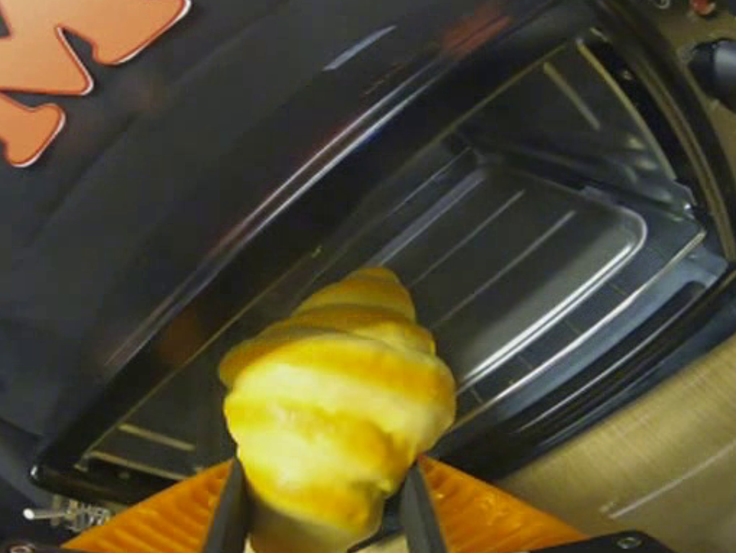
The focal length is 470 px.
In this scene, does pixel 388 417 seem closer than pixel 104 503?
Yes

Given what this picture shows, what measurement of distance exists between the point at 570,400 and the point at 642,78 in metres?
0.15

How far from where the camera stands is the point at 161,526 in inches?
3.36

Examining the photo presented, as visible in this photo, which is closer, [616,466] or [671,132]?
[671,132]

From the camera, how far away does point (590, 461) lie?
0.20 m

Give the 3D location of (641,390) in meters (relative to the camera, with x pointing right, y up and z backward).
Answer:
(0.130, -0.058, -0.190)

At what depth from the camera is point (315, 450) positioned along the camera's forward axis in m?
0.11

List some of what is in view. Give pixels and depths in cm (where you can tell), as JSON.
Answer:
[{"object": "wire rack", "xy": [531, 261]}, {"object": "toaster oven", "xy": [488, 194]}, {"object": "croissant", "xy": [334, 419], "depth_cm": 11.6}]

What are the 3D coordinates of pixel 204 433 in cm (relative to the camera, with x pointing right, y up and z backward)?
(-9.4, -10.5, -25.0)

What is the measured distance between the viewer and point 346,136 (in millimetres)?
123

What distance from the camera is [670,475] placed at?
0.16 meters

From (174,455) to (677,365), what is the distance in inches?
10.17

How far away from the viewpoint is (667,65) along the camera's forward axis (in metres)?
0.10

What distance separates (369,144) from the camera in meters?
0.12

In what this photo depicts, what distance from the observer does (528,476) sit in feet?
0.69

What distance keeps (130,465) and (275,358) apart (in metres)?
0.14

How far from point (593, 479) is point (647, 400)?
0.165ft

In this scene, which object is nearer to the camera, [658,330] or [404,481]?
[404,481]
